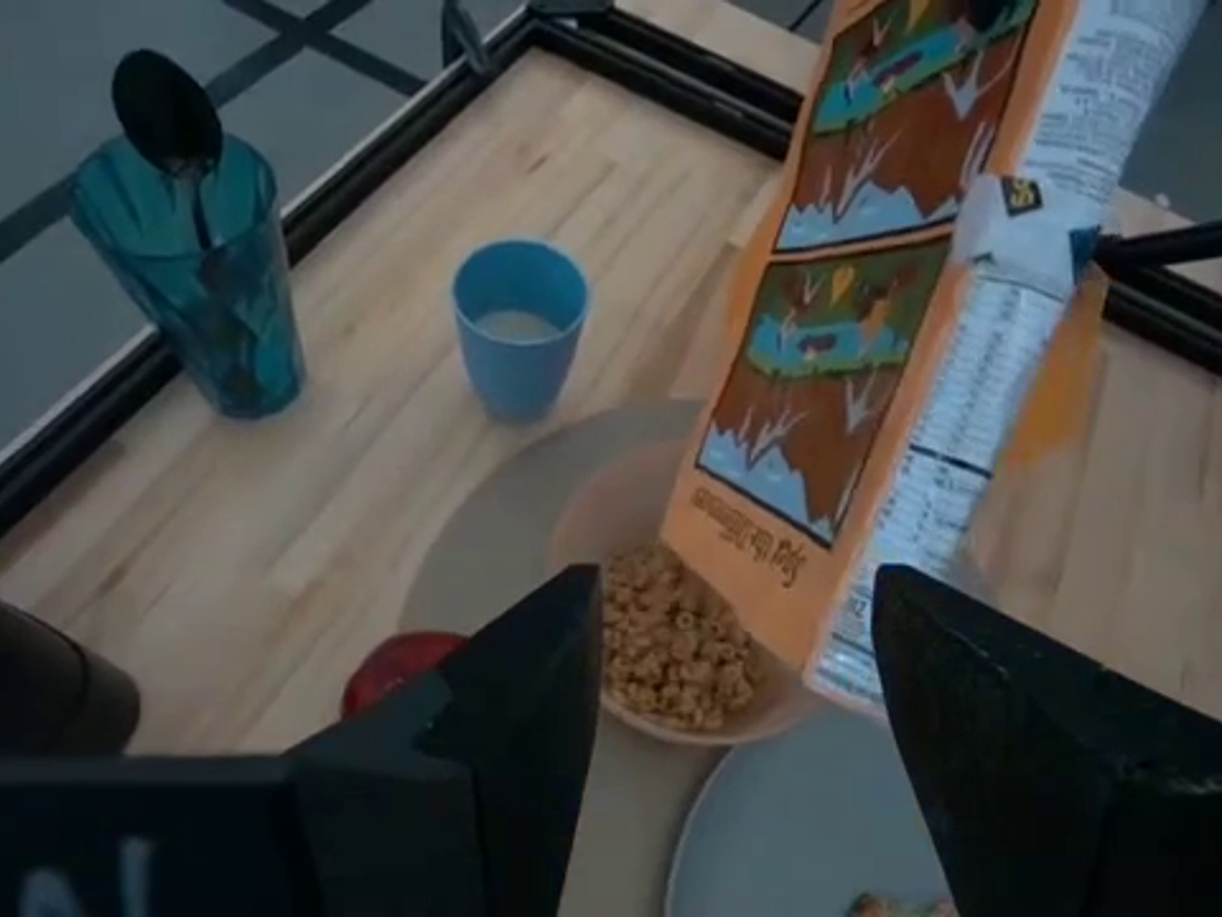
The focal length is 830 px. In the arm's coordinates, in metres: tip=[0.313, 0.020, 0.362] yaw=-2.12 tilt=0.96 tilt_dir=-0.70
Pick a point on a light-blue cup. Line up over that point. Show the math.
Light-blue cup: pixel (520, 281)
Where the gripper would land: (546, 913)
Error right in the picture ≈ -0.051 m
Error up in the picture ≈ 0.331 m
Picture right, in the arm's axes = (cos(yaw), sin(yaw)) = (cos(-2.12), sin(-2.12)) = (-0.522, -0.853)
Picture up, in the arm's axes = (-sin(yaw), cos(yaw)) = (0.853, -0.522)
Move = error right × picture right + error up × picture up = -0.051 × (-0.522, -0.853) + 0.331 × (0.853, -0.522) = (0.309, -0.129) m
New position = tip + move = (0.313, 0.020) + (0.309, -0.129) = (0.622, -0.109) m
Length of the move = √(0.309² + (-0.129)²) = 0.335 m
Lined up already (within 0.02 m)? 0.335 ≥ 0.02, so no
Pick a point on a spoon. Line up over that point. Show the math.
Spoon: pixel (164, 103)
Where the gripper would land: (546, 913)
Error right in the picture ≈ -0.219 m
Error up in the picture ≈ 0.310 m
Picture right, in the arm's axes = (cos(yaw), sin(yaw)) = (cos(-2.12), sin(-2.12)) = (-0.522, -0.853)
Picture up, in the arm's axes = (-sin(yaw), cos(yaw)) = (0.853, -0.522)
Move = error right × picture right + error up × picture up = -0.219 × (-0.522, -0.853) + 0.310 × (0.853, -0.522) = (0.379, 0.025) m
New position = tip + move = (0.313, 0.020) + (0.379, 0.025) = (0.692, 0.045) m
Length of the move = √(0.379² + 0.025²) = 0.380 m
Lined up already (within 0.02 m)? 0.380 ≥ 0.02, so no
